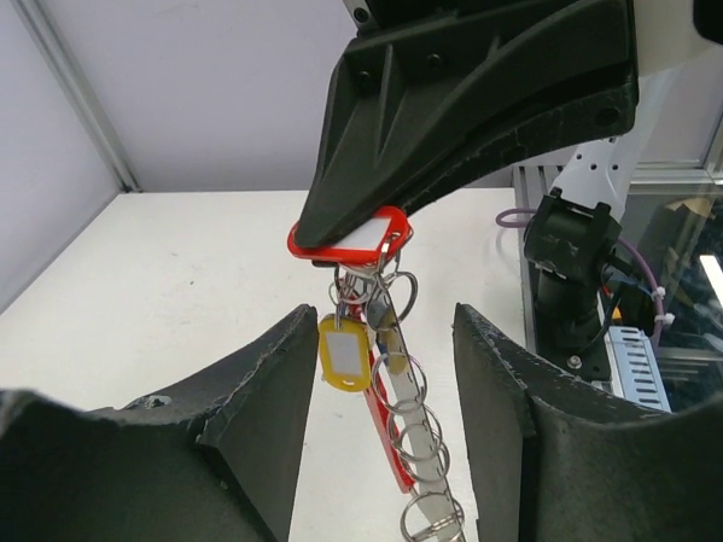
For this frame, decide whether the end effector is aligned with the red-tagged key near <360, 246> to within 2.7 centimetres. Yes or no?
=> yes
Which way is the yellow-tagged key near <344, 343> from the gripper, left or right?
=> left
what depth is the red-tagged key near <360, 246> at
=> 15.3 centimetres
